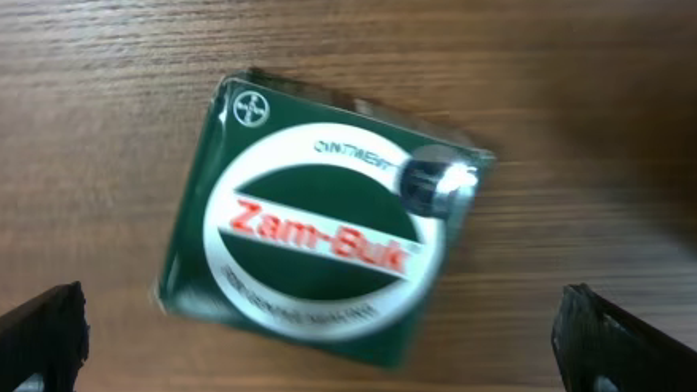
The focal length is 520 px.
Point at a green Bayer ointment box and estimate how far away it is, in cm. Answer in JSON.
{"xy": [334, 183], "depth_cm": 11.9}
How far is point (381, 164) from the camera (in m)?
0.119
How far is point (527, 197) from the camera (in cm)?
14.7
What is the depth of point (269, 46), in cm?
13.9
